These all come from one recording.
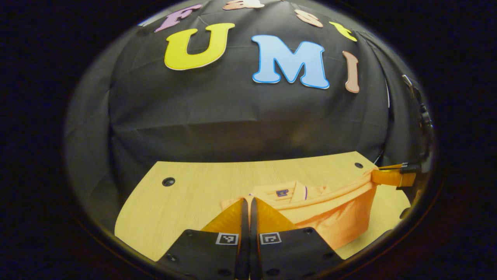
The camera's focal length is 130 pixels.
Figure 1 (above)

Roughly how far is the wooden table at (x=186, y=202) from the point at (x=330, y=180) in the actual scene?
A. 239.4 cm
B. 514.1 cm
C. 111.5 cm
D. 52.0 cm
D.
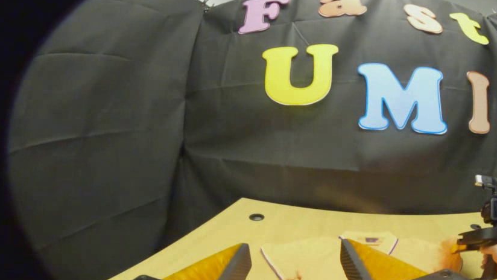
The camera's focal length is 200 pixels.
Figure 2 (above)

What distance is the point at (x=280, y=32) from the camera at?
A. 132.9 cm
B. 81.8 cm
B.
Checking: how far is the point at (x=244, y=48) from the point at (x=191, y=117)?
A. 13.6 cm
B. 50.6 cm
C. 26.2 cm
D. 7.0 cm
B.
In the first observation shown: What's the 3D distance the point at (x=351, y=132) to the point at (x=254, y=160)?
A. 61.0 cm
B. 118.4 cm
A.
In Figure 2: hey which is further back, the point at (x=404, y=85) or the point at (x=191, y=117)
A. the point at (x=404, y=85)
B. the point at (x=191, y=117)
B.
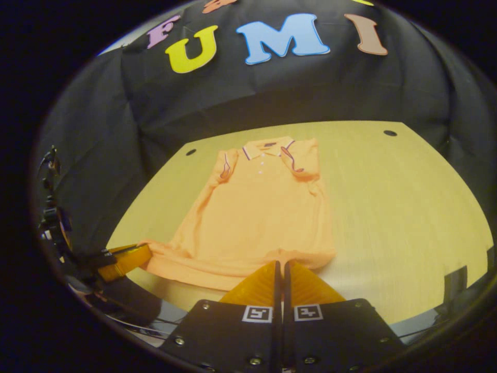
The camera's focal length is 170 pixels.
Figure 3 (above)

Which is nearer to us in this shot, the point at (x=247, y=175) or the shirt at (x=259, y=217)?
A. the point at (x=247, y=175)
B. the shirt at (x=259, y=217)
B.
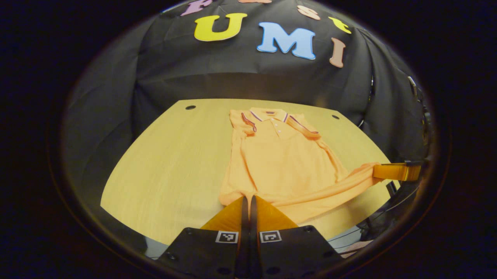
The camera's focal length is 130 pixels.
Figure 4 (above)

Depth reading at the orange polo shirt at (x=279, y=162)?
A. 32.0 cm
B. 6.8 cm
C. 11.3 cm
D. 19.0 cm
A.
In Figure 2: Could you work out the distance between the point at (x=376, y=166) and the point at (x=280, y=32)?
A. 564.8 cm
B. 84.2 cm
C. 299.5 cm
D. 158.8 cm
B.
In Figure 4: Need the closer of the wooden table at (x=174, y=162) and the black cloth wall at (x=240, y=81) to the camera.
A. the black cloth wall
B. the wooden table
B.
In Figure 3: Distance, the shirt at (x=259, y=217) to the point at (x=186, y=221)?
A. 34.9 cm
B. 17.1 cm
B.
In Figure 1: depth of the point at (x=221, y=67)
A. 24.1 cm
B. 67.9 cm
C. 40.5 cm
C.
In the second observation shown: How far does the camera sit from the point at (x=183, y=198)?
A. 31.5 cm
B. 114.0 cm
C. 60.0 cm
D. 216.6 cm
B.
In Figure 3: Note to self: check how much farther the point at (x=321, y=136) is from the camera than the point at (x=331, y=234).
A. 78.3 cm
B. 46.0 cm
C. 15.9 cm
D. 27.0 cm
D.
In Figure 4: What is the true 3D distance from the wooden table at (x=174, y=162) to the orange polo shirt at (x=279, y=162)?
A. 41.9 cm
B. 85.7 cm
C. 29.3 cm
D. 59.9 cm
C.
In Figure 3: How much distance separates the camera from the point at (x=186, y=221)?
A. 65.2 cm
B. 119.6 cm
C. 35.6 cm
C.
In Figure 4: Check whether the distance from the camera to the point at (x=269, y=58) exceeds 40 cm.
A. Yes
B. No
A.
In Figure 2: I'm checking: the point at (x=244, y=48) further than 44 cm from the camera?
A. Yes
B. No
A.
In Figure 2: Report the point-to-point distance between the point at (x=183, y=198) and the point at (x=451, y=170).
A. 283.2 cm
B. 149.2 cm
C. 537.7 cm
B.
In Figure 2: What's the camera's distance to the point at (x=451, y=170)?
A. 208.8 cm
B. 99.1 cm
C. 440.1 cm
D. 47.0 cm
D.
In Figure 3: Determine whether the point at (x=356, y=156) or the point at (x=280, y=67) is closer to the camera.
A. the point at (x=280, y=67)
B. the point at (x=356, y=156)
B.
